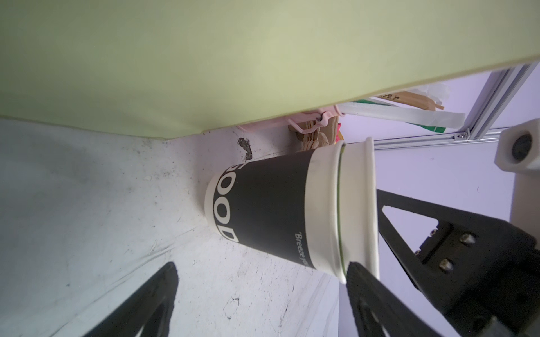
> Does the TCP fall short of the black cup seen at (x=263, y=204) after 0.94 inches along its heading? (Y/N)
Y
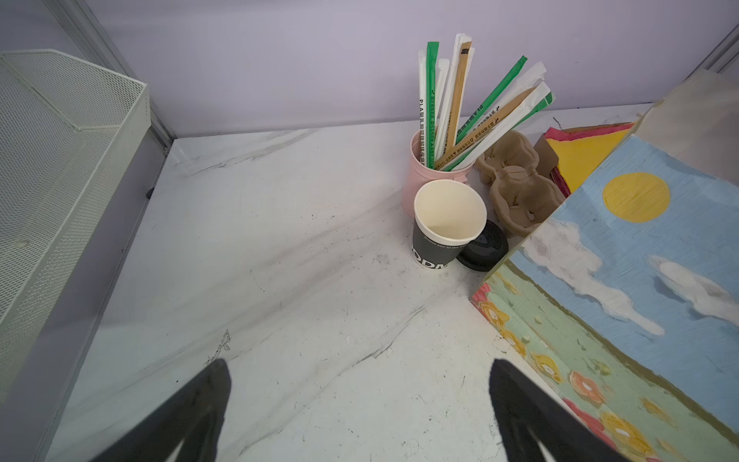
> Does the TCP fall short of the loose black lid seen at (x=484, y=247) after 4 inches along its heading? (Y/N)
Y
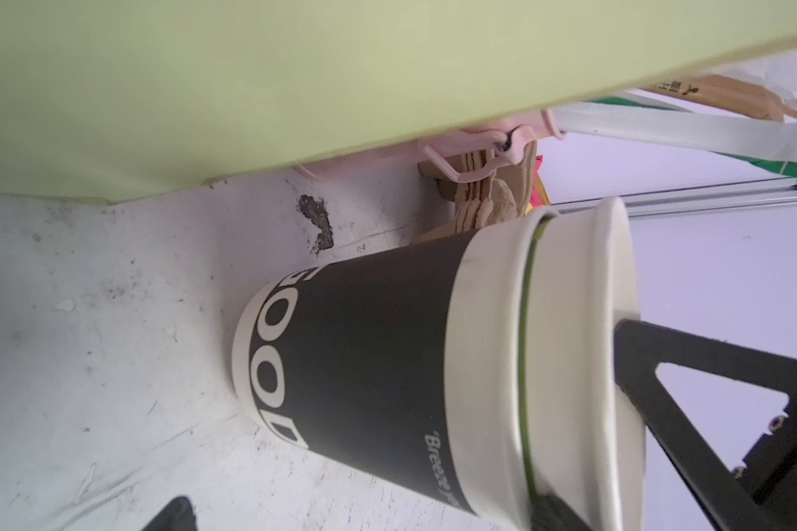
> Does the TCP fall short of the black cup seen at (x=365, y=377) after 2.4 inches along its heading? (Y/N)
N
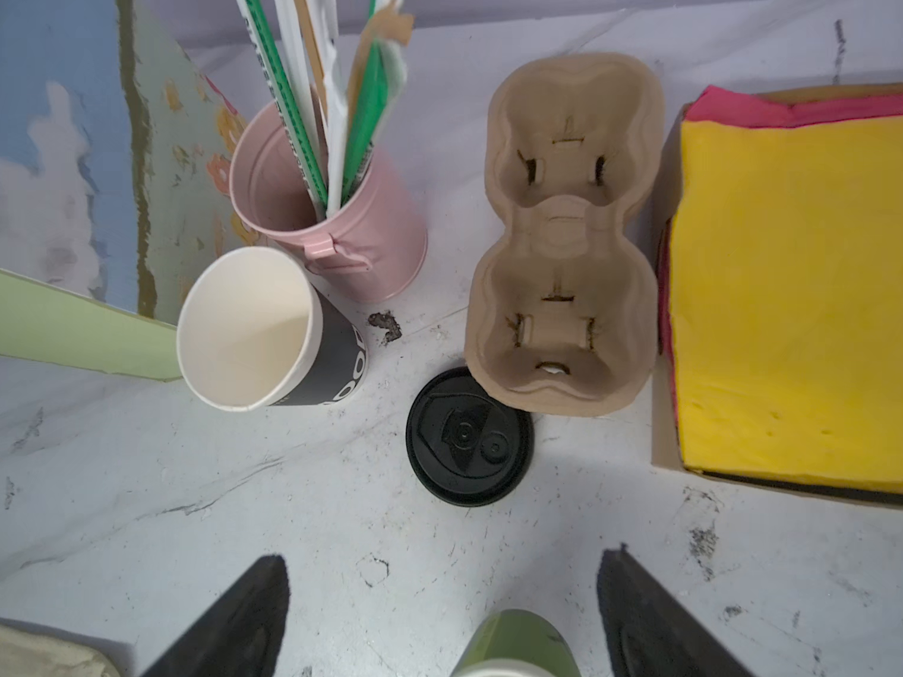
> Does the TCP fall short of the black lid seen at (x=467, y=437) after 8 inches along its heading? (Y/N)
N
